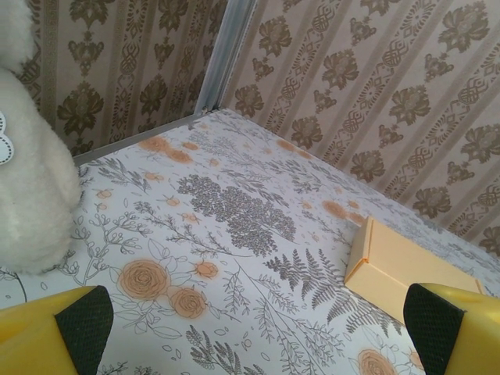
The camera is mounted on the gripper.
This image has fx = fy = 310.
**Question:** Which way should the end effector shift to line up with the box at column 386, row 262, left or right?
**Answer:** right

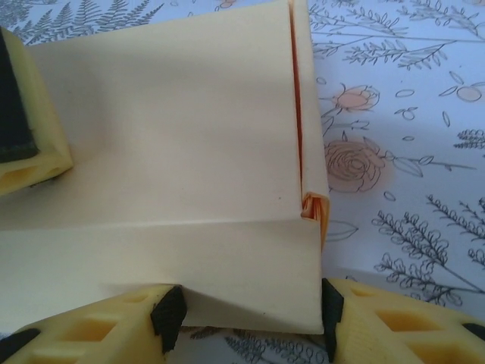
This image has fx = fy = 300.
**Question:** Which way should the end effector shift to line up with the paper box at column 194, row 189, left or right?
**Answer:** left

